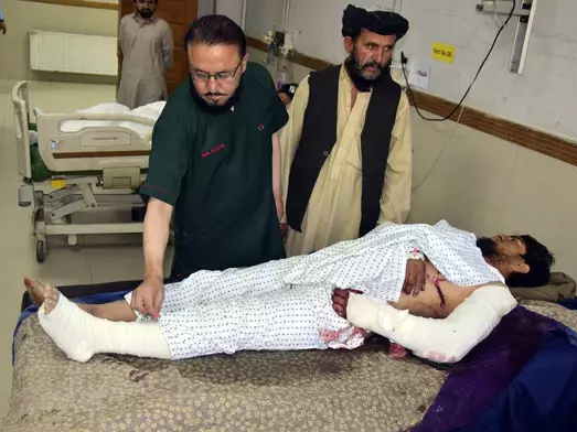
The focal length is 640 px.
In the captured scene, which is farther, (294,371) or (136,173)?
(136,173)

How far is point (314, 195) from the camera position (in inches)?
97.4

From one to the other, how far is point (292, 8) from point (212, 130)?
3012mm

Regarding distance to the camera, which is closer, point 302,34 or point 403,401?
point 403,401

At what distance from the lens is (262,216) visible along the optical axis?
208 cm

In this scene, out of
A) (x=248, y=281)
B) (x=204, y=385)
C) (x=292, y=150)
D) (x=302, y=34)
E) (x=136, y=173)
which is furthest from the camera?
(x=302, y=34)

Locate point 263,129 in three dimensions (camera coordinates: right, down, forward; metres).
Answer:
(-0.08, -0.27, 1.98)

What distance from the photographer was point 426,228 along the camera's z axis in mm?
1994

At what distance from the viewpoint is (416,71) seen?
311 cm

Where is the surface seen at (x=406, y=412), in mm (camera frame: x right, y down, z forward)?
(293, 489, 1586)

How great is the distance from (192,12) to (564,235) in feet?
13.0

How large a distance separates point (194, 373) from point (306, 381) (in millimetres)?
278

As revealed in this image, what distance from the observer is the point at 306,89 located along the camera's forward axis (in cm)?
241

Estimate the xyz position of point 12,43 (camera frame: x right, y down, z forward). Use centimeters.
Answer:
(-353, -221, 828)

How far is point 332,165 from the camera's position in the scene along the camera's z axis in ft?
7.91

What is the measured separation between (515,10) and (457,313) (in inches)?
52.2

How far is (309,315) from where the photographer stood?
1.78 metres

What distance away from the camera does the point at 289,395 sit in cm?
153

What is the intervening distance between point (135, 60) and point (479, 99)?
8.97ft

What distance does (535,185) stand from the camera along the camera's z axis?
7.88 feet

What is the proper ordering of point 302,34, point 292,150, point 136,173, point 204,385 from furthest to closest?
point 302,34 → point 136,173 → point 292,150 → point 204,385

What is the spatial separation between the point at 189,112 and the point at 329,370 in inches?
31.3

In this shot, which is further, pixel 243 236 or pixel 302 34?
pixel 302 34
